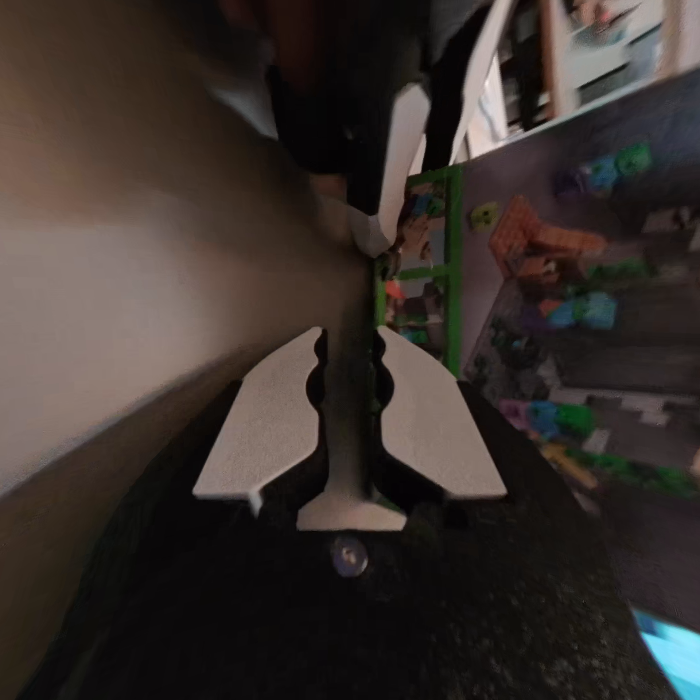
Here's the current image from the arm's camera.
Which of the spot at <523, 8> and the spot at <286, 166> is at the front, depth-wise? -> the spot at <286, 166>
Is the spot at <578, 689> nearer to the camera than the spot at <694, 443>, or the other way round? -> the spot at <578, 689>
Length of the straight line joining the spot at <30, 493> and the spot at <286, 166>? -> about 14.9 centimeters
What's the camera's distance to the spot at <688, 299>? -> about 9.8 centimeters
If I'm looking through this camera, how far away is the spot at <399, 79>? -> about 8.1 centimeters
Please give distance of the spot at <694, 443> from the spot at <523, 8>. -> about 201.0 centimeters
